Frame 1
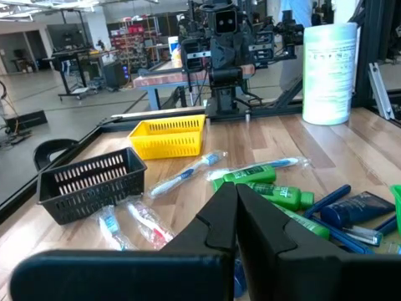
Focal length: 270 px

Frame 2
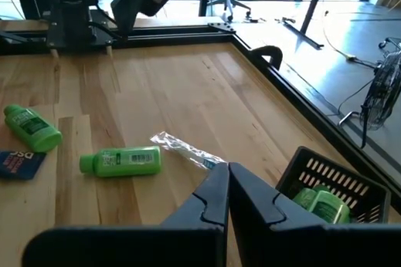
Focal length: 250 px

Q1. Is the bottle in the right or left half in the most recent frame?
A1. left

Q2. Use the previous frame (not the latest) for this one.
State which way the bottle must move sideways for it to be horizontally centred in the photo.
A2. left

